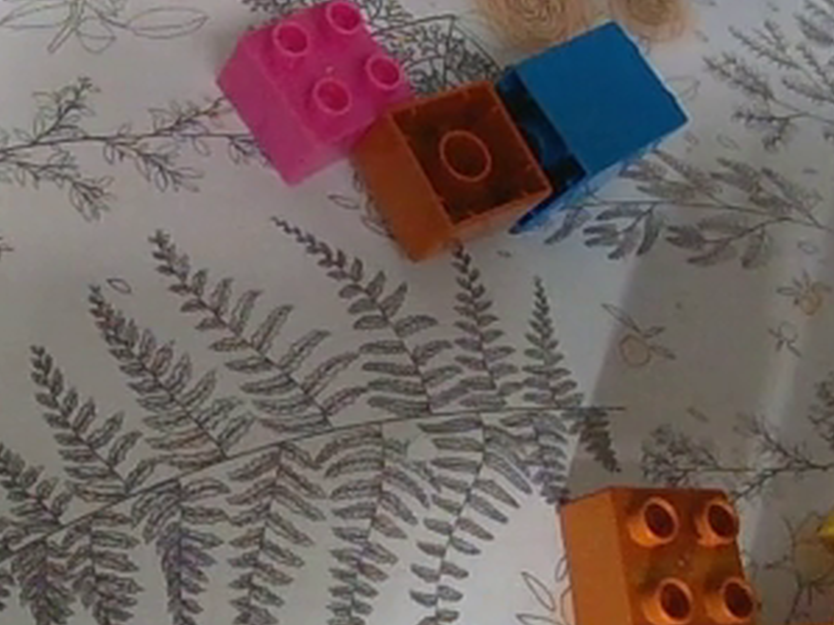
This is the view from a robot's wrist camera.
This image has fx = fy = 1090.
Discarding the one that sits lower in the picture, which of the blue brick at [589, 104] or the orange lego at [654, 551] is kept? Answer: the blue brick
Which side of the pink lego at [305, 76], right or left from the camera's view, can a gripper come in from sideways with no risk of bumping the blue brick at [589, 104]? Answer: left
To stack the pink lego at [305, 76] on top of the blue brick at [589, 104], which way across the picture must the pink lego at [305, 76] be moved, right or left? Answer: right
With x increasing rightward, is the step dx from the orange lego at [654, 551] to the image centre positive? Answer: no
